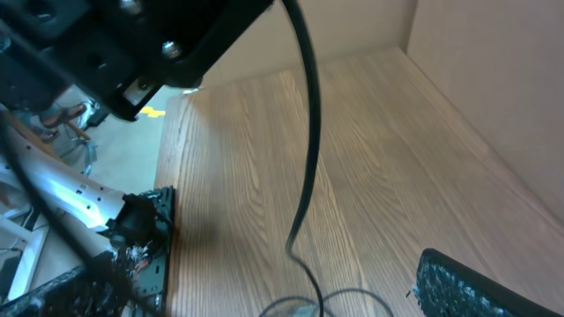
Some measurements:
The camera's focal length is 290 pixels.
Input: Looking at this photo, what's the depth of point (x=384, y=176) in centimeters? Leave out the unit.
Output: 64.3
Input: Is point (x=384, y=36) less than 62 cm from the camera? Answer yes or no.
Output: No.
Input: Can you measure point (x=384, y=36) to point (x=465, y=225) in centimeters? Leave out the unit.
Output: 70.3
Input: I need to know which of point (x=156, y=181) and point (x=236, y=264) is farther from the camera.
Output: point (x=156, y=181)
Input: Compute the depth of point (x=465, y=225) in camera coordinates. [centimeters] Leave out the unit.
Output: 54.4
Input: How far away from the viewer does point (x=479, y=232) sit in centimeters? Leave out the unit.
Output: 53.2
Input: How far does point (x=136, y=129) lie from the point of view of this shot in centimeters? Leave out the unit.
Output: 216.2
